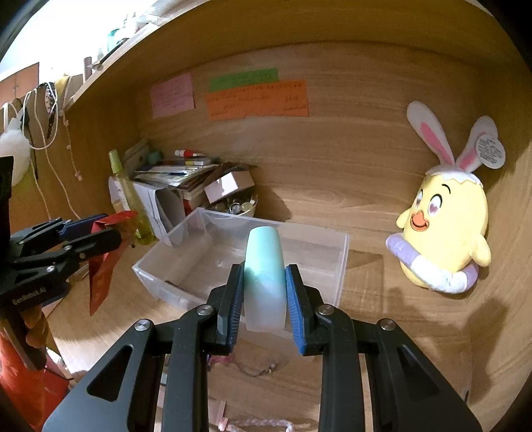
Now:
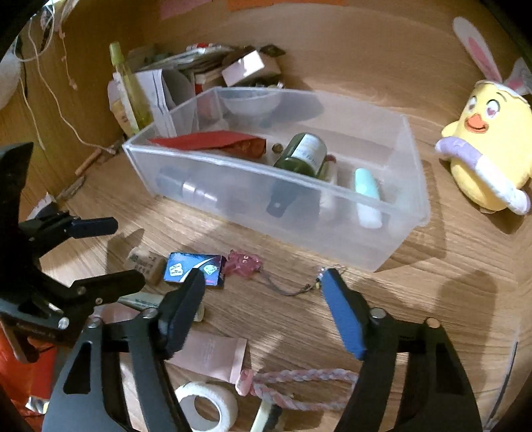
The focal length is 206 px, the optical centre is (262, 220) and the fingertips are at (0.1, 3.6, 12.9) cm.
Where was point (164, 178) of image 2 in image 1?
[166, 294]
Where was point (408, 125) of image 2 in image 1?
[347, 243]
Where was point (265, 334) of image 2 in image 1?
[238, 399]
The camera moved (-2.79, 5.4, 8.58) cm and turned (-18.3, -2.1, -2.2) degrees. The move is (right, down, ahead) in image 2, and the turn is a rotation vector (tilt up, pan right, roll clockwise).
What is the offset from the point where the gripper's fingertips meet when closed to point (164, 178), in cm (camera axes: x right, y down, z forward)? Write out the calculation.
Same point in image 1: (166, 294)
Lens distortion: too large to triangulate
Depth by eye ≈ 17.9 cm
Right of the camera ≈ -9.5 cm
Down from the camera ≈ -4.1 cm
From the fingertips = (right, down, depth) − fingertips = (-9.5, -4.1, 17.9) − (0.1, 3.6, 12.9) = (-9.6, -7.7, 5.0) cm
Between the fingers? no
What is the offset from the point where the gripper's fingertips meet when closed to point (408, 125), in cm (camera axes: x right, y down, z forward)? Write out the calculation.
Same point in image 1: (347, 243)
Lens distortion: too large to triangulate
Depth by eye ≈ 14.6 cm
Right of the camera ≈ 14.1 cm
Down from the camera ≈ -9.3 cm
From the fingertips = (right, down, depth) − fingertips = (14.1, -9.3, 14.6) − (0.1, 3.6, 12.9) = (14.0, -12.9, 1.7) cm
Between the fingers? no
